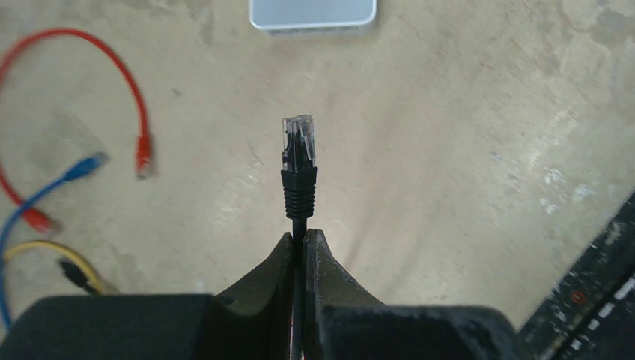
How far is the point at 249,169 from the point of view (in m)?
0.298

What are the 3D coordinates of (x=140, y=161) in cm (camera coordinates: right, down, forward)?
(-17.6, -2.0, 30.9)

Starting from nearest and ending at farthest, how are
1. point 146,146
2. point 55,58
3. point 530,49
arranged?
point 530,49 < point 146,146 < point 55,58

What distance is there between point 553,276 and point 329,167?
20.2cm

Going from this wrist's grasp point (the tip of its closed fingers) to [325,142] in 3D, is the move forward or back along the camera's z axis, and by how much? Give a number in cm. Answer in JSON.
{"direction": "forward", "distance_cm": 13.5}

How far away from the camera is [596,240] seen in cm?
25.1

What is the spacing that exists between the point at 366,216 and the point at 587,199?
172mm

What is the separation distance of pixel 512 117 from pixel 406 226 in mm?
121

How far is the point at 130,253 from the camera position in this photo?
1.073 feet

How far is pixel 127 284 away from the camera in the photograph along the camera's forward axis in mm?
330

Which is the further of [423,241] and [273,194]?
[273,194]

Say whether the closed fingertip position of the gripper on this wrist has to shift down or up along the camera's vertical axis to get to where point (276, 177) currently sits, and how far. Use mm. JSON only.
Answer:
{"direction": "up", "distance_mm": 29}

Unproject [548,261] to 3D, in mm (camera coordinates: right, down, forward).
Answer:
(182, 63, 256)

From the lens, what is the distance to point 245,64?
0.293 meters

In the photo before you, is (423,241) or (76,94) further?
(76,94)

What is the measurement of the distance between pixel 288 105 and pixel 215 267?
16.9 centimetres

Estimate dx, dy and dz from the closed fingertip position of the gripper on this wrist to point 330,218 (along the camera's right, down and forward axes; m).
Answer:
(0.015, 0.007, 0.138)

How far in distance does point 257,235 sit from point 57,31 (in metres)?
0.296

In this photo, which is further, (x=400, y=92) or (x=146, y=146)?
(x=146, y=146)

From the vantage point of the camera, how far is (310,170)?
0.431 feet

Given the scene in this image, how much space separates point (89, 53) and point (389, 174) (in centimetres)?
32.2

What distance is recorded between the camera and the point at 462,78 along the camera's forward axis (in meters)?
0.260

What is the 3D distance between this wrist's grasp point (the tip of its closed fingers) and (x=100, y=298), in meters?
0.117

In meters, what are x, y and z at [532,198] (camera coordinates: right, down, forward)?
(0.168, 0.012, 0.255)

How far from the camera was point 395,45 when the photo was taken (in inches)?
10.54

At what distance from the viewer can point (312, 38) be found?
0.919 ft

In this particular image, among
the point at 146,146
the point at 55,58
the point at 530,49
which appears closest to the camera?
the point at 530,49
